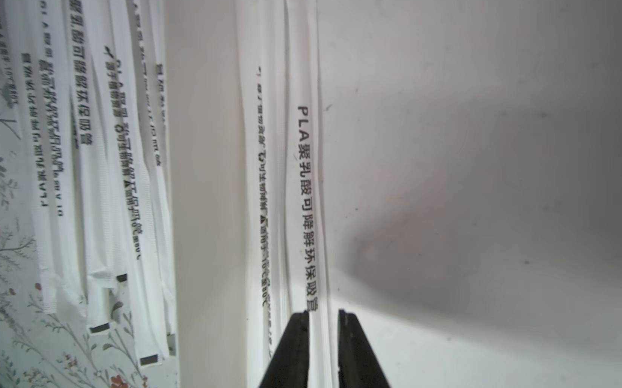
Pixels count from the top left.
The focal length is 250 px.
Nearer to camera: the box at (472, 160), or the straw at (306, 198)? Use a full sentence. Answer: When the box at (472, 160) and the straw at (306, 198) are compared by distance to the camera, the closer is the box.
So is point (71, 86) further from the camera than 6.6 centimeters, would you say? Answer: Yes.
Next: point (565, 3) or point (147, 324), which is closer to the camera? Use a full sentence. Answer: Of point (565, 3) and point (147, 324), the camera is closer to point (565, 3).
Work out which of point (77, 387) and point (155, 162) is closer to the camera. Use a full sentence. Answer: Comparing how far point (77, 387) and point (155, 162) are from the camera, the nearer is point (155, 162).
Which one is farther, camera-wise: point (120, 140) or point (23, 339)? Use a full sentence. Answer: Of point (120, 140) and point (23, 339), the camera is farther from point (23, 339).
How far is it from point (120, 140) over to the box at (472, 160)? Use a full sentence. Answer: A straight line from point (120, 140) to the box at (472, 160) would be 18 centimeters long.
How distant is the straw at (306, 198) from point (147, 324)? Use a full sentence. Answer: Going straight from point (147, 324) to the straw at (306, 198) covers 14 centimeters.
